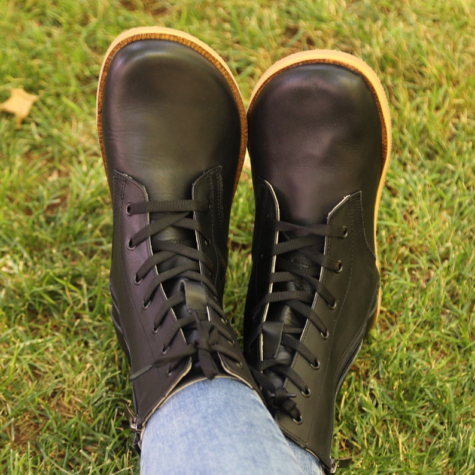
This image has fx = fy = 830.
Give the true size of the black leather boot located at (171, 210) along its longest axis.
around 29.6 centimeters

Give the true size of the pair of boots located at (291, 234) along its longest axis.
around 31.7 centimeters

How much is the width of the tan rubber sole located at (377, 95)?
around 9.8 centimeters

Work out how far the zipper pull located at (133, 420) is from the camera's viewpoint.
around 53.8 centimeters

